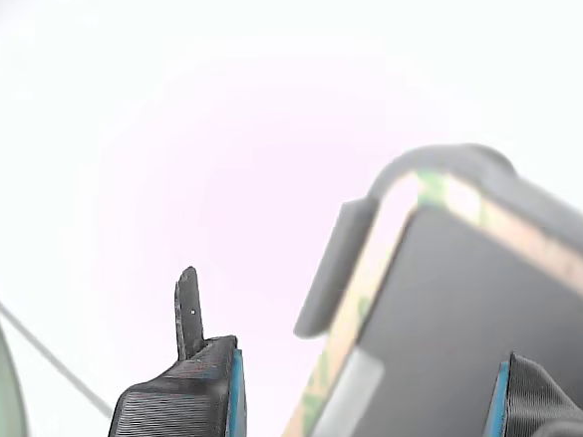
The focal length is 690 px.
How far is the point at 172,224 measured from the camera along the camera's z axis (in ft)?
1.253

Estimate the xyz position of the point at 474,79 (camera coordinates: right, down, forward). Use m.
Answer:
(0.081, -0.062, 0.290)

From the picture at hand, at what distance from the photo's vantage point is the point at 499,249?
0.817 feet

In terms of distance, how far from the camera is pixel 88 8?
39.5 centimetres

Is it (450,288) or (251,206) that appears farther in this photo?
(251,206)

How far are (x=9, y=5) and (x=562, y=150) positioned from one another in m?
0.382

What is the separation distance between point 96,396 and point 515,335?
0.294 meters

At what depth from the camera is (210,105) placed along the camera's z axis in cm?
35.9

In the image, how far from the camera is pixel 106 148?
0.401 metres

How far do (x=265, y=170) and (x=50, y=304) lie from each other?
0.202m

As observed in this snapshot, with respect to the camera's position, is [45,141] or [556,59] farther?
[45,141]

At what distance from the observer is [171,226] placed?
0.383m

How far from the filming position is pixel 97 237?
0.415 m

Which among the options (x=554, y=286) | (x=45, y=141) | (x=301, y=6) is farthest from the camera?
(x=45, y=141)

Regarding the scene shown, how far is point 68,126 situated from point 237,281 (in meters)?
0.156

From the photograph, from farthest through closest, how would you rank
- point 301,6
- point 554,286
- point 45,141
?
point 45,141, point 301,6, point 554,286

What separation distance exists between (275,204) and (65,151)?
0.526 ft

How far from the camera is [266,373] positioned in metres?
0.362

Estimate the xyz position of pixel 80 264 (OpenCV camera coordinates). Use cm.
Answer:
(-13.7, 2.9, 42.6)

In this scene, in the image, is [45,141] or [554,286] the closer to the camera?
[554,286]

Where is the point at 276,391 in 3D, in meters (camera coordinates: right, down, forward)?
(-0.008, 0.093, 0.360)

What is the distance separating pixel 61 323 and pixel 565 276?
33.6 cm

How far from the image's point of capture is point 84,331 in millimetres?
432
